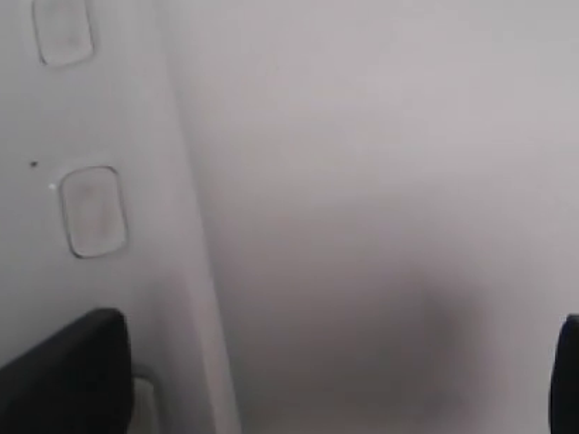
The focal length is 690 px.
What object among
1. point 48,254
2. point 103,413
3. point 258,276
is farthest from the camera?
point 258,276

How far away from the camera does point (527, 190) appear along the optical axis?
0.529 ft

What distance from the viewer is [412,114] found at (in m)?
0.167

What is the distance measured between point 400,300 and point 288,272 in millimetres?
27

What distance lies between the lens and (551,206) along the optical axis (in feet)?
0.525

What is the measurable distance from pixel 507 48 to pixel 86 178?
103mm

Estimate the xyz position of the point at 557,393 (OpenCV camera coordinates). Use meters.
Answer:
(0.045, 0.030, 0.116)

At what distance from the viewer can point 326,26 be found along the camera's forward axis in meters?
0.174

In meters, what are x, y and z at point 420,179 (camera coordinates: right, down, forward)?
(0.031, -0.009, 0.164)

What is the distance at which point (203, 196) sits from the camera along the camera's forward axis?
16.6 centimetres

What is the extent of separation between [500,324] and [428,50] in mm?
69

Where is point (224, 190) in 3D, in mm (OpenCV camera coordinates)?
(-15, -6, 167)

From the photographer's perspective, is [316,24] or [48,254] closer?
[48,254]

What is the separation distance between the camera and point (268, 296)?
162 mm

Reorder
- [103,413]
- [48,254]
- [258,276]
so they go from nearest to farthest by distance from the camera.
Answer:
1. [103,413]
2. [48,254]
3. [258,276]

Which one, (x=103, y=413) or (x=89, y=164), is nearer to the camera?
(x=103, y=413)

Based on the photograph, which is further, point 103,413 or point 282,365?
point 282,365

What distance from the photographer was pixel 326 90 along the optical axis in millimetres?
170

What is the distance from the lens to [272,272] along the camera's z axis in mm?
163

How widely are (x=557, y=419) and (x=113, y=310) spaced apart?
7.7cm

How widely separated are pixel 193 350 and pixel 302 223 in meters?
0.042

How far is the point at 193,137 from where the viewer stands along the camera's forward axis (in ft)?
0.555
